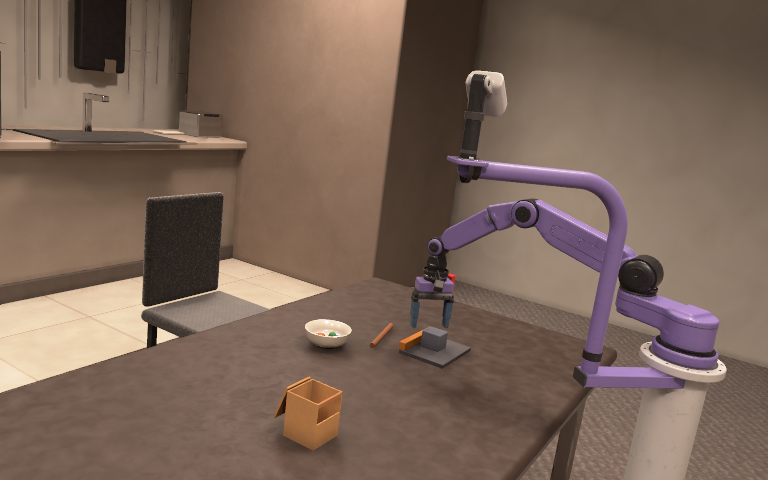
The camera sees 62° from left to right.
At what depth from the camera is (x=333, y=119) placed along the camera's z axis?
4.425 metres

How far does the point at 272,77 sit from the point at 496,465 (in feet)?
12.880

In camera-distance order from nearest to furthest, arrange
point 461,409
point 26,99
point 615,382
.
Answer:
point 615,382
point 461,409
point 26,99

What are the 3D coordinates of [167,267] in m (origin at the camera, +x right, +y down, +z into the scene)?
(-0.903, 0.115, 2.641)

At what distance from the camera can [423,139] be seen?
4.589 metres

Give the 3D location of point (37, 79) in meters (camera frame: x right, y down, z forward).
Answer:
(-2.523, -1.169, 4.610)

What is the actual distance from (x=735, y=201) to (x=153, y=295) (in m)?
3.633

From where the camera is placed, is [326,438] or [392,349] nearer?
[326,438]

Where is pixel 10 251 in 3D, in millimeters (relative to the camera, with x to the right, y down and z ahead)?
(-2145, 66, 3635)

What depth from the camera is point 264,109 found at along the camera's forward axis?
15.607ft

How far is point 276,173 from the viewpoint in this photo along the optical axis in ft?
15.653

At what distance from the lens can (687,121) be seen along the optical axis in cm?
424.5

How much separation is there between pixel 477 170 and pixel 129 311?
321.2 centimetres

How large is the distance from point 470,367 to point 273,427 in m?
0.632

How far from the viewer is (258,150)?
4.841 meters

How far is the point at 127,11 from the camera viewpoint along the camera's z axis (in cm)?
508.5

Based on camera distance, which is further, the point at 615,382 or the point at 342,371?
the point at 342,371

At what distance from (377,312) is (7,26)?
3839 millimetres

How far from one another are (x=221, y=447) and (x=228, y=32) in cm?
424.0

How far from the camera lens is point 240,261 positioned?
5.076 metres

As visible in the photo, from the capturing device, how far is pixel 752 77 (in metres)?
4.015

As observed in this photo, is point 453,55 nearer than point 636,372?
No

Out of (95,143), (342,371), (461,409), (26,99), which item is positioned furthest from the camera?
(26,99)
